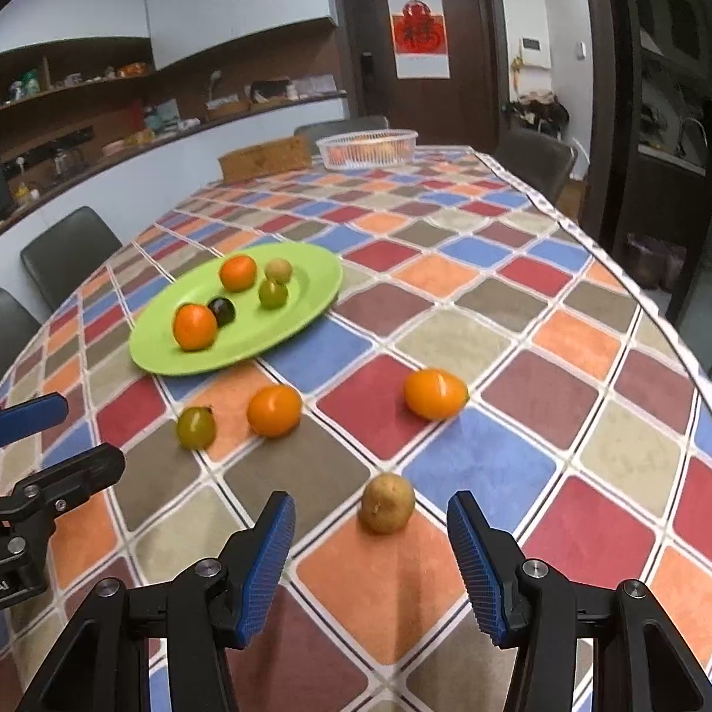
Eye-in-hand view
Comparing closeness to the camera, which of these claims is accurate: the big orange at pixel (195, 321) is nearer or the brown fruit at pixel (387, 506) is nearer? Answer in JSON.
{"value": "the brown fruit is nearer"}
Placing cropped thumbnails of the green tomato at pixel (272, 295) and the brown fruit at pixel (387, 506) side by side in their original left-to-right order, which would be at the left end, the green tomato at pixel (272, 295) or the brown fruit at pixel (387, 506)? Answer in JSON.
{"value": "the green tomato"}
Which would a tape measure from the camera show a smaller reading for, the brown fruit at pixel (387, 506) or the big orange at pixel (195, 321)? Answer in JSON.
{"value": "the brown fruit"}
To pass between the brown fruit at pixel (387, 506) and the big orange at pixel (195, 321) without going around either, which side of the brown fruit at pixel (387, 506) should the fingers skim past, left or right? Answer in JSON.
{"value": "left"}
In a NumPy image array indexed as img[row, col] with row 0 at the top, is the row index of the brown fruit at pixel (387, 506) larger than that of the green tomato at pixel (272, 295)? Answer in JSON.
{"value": "yes"}
